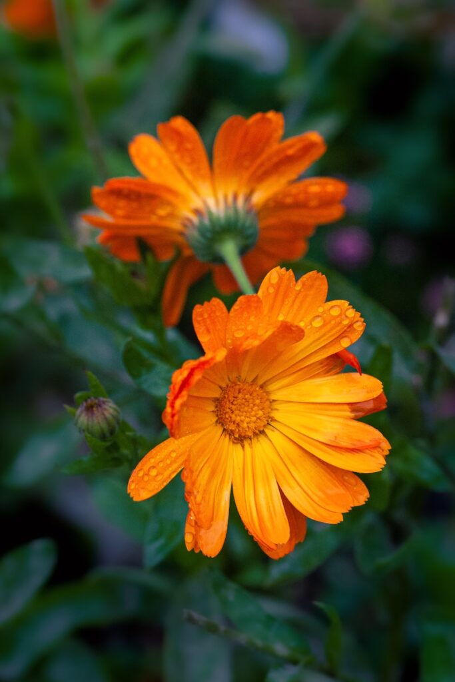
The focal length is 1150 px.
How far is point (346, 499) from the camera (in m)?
0.232
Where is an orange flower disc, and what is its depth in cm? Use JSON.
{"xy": [269, 417], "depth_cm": 25.1}
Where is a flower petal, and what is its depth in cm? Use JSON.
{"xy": [258, 494], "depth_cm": 23.6}
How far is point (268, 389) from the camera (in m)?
0.252
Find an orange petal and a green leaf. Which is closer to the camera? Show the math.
Orange petal: pixel (332, 389), depth ≈ 24.1 cm
Green leaf: pixel (371, 316), depth ≈ 29.9 cm
Comparison: 24.1 < 29.9
Closer to the camera: orange petal
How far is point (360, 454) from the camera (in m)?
0.232
